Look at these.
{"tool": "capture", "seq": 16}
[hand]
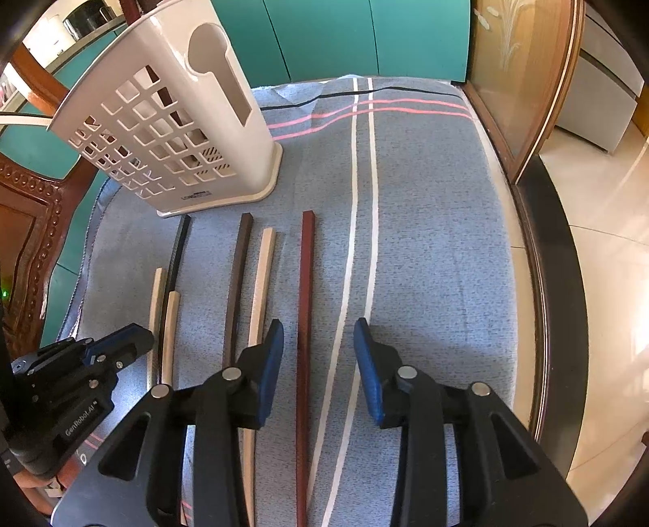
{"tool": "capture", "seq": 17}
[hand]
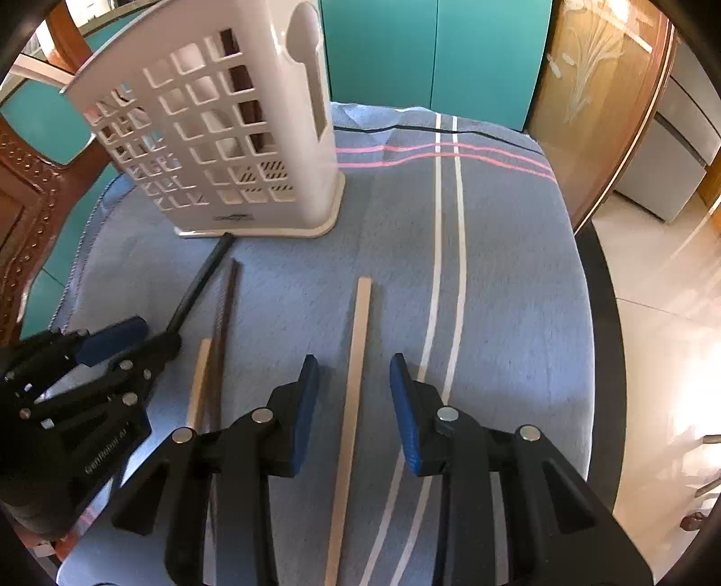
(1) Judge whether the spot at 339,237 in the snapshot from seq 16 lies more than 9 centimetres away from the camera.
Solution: Yes.
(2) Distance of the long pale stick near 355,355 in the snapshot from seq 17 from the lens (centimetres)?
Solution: 12.7 centimetres.
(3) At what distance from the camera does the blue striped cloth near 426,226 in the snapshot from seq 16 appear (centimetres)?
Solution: 13.0 centimetres.
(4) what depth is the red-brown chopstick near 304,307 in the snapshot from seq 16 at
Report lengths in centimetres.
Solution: 13.6 centimetres.
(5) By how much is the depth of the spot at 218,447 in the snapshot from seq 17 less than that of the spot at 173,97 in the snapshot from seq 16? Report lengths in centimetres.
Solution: 2.7 centimetres.
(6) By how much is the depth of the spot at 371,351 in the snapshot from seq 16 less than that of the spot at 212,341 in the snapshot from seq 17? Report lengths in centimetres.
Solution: 4.8 centimetres.
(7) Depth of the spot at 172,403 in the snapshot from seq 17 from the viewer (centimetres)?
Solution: 12.3 centimetres.
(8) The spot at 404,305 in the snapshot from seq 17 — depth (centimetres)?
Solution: 13.6 centimetres.
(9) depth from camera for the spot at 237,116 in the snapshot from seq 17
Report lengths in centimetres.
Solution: 9.2 centimetres.
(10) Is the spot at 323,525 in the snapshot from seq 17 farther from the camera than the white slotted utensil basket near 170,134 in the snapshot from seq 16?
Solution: No.
